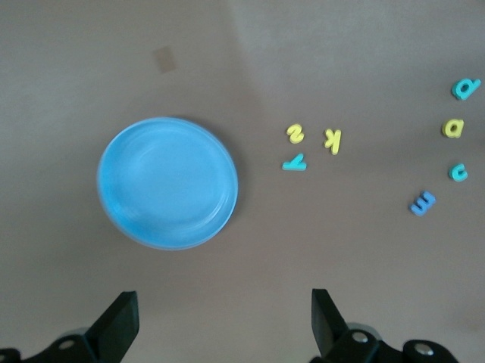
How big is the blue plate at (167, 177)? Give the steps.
Physical span ~ 19.8 cm
Edges: (105, 152), (230, 214)
Apparent span = sqrt((230 - 105)**2 + (214 - 152)**2) = 140 px
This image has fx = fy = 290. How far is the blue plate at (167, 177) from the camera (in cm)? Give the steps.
Distance from the camera = focal length * physical span / apparent span = 290 * 19.8 / 140 = 41.0 cm
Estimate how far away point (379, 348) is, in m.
0.099
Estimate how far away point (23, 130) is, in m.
0.413
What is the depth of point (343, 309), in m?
0.531
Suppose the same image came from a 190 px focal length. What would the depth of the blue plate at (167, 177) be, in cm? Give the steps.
Distance from the camera = focal length * physical span / apparent span = 190 * 19.8 / 140 = 26.9 cm
